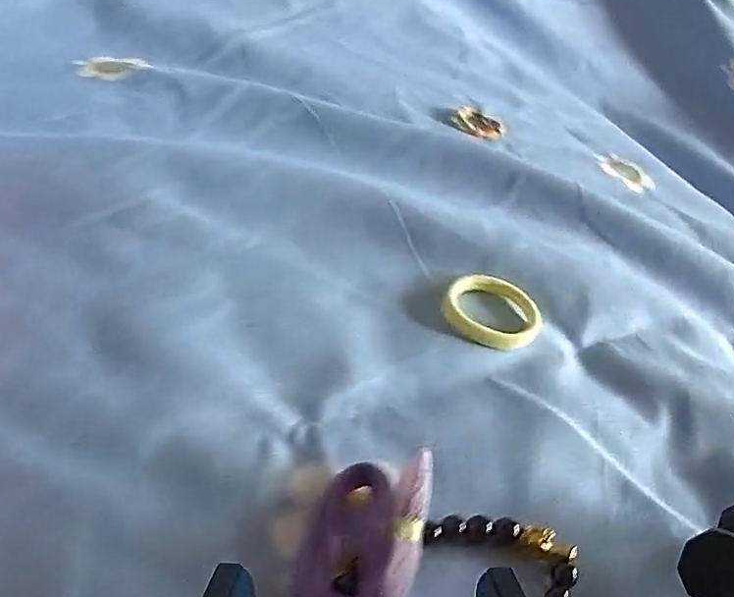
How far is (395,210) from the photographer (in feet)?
0.854

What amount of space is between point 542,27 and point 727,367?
0.367 m

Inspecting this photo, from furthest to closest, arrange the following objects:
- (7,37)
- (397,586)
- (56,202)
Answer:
(7,37)
(56,202)
(397,586)

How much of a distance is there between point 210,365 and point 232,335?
0.050 ft

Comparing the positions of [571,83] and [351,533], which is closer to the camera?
[351,533]

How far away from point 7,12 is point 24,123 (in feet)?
0.469

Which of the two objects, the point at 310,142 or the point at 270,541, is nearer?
the point at 270,541

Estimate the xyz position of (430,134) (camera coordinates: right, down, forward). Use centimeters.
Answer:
(3.3, -8.8, 31.2)

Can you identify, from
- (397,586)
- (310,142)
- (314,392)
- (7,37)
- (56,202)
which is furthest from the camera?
(7,37)

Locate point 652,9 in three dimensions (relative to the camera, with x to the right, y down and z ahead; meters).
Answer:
(0.287, -0.316, 0.529)

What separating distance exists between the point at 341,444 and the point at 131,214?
131 mm

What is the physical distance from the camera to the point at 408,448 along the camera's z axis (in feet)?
0.607

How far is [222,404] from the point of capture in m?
0.183

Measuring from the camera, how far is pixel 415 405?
19.8cm

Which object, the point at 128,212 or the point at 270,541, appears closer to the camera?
the point at 270,541

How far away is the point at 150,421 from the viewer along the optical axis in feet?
0.567

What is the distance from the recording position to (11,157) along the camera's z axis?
0.790 ft

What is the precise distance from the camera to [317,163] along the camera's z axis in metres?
0.278

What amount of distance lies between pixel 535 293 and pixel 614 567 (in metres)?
0.122

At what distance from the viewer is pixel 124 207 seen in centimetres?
23.6

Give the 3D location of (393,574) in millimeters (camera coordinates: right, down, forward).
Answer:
(7, 68, 138)

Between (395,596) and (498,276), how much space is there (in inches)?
5.85

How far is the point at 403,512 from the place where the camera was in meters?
0.150
